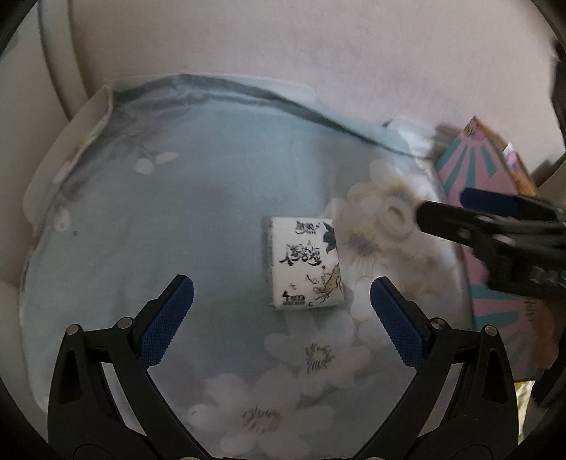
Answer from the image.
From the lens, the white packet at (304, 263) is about 142 mm away.
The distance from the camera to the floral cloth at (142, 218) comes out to 134 mm.
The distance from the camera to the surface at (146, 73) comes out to 177 mm.
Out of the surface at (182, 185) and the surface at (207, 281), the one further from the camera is the surface at (182, 185).
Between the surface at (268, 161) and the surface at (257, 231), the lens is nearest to the surface at (257, 231).
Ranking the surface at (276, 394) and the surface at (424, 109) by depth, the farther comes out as the surface at (424, 109).
